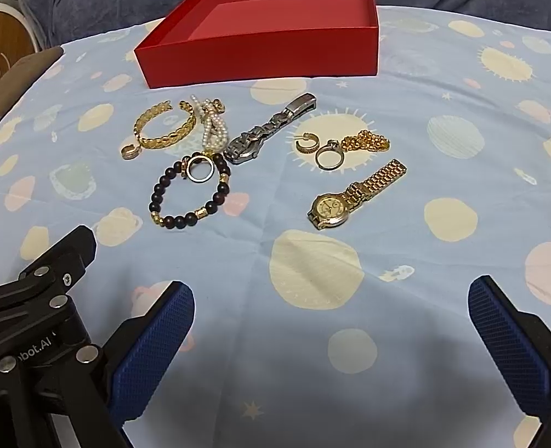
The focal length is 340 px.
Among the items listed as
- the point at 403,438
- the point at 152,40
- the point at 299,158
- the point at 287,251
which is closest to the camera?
the point at 403,438

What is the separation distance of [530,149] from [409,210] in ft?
0.412

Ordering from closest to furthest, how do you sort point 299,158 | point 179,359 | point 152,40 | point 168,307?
point 168,307 → point 179,359 → point 299,158 → point 152,40

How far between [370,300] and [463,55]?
0.289 metres

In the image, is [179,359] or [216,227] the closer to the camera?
[179,359]

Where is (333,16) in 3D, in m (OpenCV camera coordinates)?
(0.066, -0.260, 0.363)

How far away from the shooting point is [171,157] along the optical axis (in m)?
0.259

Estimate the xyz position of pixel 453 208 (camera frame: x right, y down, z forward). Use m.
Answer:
(0.112, -0.008, 0.193)

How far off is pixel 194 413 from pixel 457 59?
1.236ft

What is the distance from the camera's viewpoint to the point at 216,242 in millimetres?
208

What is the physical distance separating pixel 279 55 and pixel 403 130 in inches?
5.10

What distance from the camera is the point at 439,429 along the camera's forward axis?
0.126 metres

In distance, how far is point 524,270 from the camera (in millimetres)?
159

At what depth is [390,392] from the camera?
0.143 meters

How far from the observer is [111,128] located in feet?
0.978

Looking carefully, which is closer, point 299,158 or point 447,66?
point 299,158

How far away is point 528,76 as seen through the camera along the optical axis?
0.256 metres

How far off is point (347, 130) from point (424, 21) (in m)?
0.235

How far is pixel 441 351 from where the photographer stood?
0.485 feet

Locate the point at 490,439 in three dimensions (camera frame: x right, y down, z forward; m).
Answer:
(0.098, 0.112, 0.116)

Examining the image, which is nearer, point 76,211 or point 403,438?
point 403,438

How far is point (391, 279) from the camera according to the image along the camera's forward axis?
0.175 metres

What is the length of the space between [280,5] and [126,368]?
0.480 metres
